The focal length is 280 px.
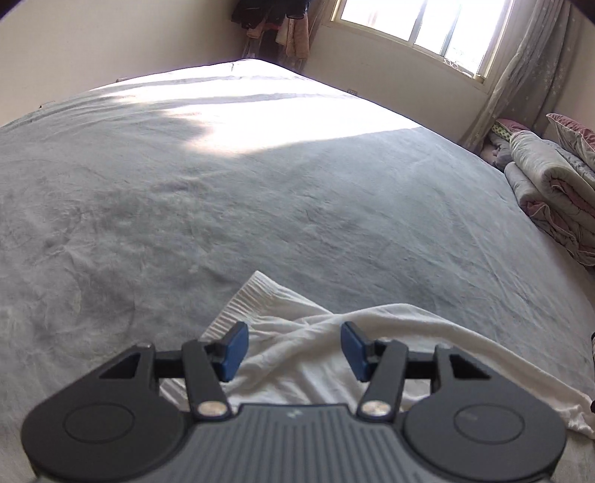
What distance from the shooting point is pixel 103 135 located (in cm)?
39.7

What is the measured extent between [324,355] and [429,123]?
237.8 centimetres

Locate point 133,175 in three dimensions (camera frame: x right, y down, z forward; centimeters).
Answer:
(-22.3, -9.4, 32.9)

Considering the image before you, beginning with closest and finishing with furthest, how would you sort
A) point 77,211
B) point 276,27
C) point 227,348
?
point 227,348 < point 77,211 < point 276,27

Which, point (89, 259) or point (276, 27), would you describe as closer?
point (89, 259)

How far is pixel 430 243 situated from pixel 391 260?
0.111 meters

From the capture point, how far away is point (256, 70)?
1127mm

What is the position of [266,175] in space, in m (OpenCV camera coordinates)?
(-0.046, -0.098, 0.404)

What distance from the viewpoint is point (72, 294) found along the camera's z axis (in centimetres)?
18.2

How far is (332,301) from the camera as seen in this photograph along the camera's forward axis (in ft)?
0.853

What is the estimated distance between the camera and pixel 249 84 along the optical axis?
0.892m

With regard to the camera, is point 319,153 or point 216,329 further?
point 319,153

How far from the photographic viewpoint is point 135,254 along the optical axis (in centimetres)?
23.5

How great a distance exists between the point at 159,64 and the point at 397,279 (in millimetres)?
1911

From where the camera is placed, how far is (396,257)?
1.112 ft

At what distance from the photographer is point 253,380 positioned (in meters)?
0.183

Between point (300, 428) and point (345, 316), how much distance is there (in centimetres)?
19.0

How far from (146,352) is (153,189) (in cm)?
29.0

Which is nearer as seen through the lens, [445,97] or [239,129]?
[239,129]

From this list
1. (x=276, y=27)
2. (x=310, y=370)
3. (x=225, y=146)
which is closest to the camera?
(x=310, y=370)

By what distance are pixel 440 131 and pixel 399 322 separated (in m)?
2.323

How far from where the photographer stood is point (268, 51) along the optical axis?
198.1cm

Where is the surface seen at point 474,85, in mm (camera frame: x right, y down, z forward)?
(1448, -1315, 1699)
